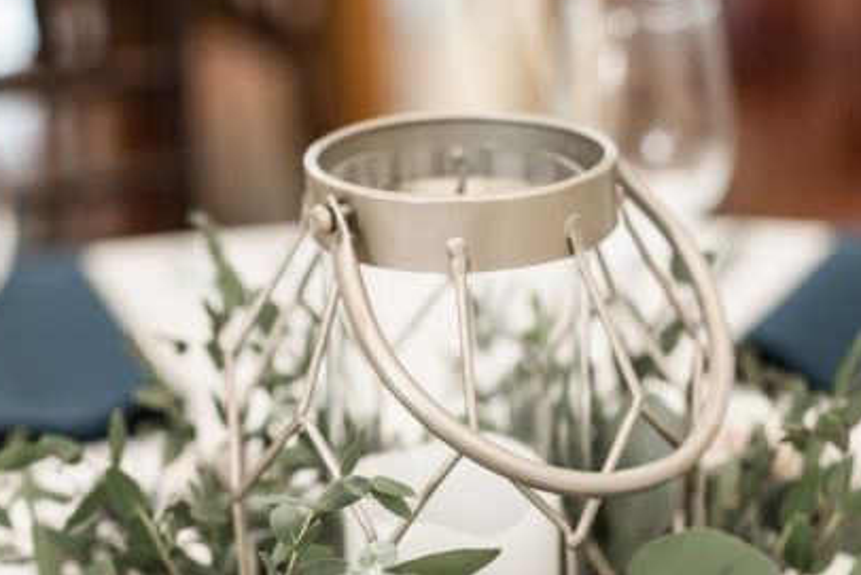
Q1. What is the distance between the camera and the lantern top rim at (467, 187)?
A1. 109.7 cm.

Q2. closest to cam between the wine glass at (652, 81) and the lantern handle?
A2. The lantern handle.

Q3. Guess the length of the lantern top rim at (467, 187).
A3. 10.2 cm.

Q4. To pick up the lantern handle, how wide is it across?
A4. 12.1 cm.

